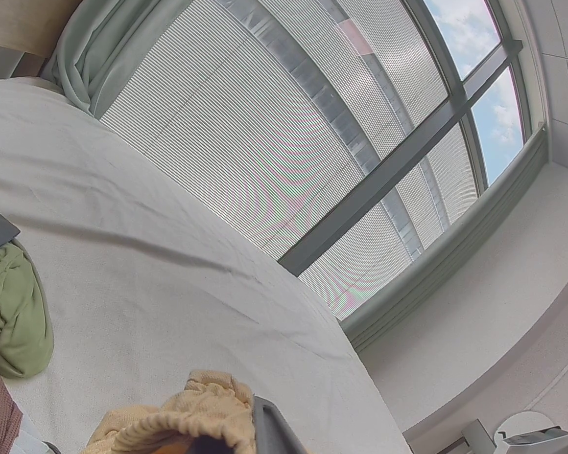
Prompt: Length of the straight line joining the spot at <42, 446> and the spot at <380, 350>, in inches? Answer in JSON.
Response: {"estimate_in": 89.6}

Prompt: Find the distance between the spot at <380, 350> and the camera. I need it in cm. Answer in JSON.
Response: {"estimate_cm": 194.3}

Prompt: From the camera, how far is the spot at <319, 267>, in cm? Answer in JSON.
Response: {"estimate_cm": 161.3}

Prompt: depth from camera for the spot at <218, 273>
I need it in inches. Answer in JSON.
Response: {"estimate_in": 25.8}

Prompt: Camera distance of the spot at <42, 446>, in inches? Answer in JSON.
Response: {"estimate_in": 3.7}

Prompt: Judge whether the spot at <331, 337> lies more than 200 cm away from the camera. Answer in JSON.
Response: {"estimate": false}

